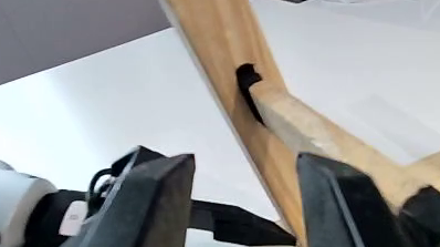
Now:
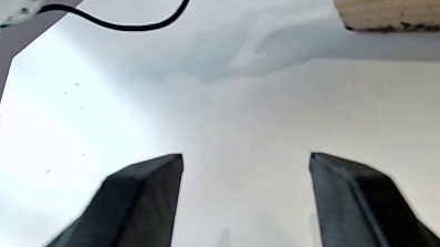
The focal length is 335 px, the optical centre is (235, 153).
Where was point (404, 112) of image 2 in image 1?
out of view
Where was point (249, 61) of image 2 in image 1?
out of view
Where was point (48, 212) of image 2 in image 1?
out of view
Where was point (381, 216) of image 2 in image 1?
on the gripper
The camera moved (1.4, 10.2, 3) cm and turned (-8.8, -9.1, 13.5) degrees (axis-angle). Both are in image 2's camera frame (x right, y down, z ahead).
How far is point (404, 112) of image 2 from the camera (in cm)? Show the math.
Match in image 1: out of view, so can't triangulate
Depth ≈ 13.9 cm
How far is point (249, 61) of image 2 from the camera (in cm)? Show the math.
Match in image 1: out of view, so can't triangulate
Depth ≈ 22.5 cm
